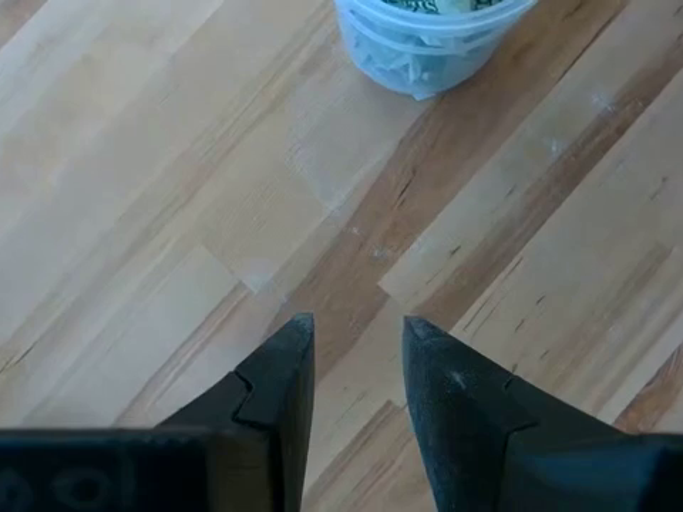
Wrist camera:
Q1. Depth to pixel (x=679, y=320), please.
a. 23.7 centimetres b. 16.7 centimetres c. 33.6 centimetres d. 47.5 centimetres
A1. a.

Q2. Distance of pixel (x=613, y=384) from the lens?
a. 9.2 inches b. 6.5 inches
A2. a.

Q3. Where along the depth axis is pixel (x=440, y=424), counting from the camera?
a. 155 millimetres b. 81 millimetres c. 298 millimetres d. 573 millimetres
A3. b.

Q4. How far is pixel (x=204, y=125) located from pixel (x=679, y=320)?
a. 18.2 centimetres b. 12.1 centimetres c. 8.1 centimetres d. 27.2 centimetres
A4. d.

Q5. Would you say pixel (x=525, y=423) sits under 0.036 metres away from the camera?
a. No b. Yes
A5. a.

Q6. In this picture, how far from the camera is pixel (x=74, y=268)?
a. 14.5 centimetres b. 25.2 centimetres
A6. b.

